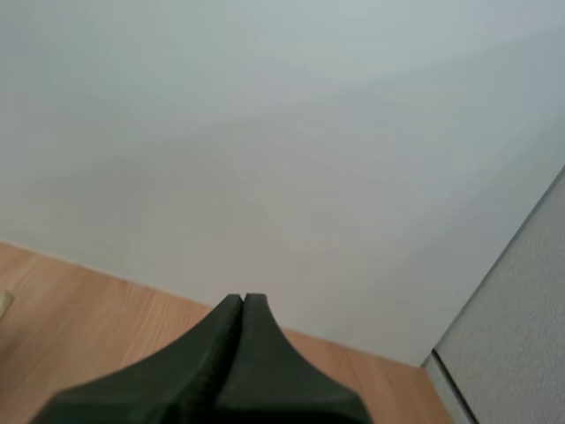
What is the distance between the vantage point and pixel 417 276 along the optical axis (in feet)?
1.778

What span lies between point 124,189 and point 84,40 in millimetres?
184

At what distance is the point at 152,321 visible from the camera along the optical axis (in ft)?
1.557

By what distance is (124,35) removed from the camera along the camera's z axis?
39.2cm

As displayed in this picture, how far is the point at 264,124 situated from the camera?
439mm

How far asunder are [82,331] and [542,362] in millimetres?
578

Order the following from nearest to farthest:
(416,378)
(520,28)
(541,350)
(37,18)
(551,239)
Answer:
(37,18) → (520,28) → (541,350) → (551,239) → (416,378)

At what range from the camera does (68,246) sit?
0.501 m

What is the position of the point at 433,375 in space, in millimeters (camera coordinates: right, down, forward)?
(261, 282, 596)

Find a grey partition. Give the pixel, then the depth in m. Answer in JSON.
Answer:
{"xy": [521, 328], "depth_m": 0.468}

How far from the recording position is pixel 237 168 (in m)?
0.461

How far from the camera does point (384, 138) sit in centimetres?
45.3

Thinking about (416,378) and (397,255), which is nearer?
(397,255)

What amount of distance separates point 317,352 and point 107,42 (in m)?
0.519

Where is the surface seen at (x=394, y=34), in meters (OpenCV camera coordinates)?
(0.131, -0.216, 0.405)

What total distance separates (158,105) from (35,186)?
0.211m

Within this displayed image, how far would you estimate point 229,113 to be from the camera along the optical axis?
0.432 m

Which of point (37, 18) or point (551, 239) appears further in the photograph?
point (551, 239)
